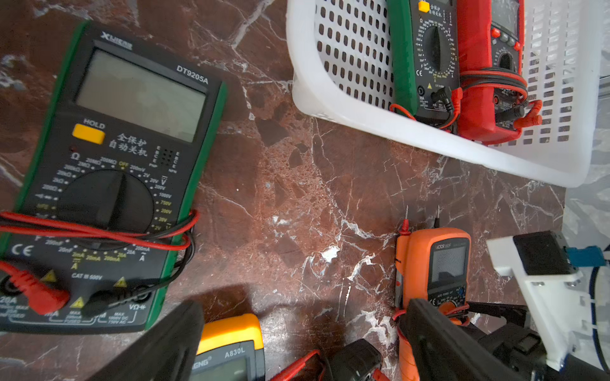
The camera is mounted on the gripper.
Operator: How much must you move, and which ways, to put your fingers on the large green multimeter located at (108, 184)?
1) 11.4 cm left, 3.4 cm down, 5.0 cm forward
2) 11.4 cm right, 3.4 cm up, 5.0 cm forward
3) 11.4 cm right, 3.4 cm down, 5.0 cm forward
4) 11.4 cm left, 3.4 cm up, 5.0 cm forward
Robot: 4) 11.4 cm left, 3.4 cm up, 5.0 cm forward
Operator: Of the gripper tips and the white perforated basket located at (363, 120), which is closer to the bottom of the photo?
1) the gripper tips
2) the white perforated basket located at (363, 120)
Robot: 1) the gripper tips
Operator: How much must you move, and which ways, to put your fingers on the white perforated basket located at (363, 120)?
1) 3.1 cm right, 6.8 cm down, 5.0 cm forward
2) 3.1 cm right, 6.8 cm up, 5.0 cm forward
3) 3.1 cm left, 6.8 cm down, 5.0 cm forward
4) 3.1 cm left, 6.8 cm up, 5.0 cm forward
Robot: 2) 3.1 cm right, 6.8 cm up, 5.0 cm forward
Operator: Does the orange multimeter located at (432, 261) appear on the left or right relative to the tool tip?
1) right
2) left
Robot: 1) right
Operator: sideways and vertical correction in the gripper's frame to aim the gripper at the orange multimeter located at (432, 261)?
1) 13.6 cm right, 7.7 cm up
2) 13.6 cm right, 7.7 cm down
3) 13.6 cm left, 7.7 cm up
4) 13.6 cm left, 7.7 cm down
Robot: 2) 13.6 cm right, 7.7 cm down
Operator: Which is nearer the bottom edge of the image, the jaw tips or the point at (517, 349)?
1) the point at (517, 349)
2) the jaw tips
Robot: 1) the point at (517, 349)
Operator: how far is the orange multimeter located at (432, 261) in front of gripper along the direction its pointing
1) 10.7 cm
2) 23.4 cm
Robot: 1) 10.7 cm
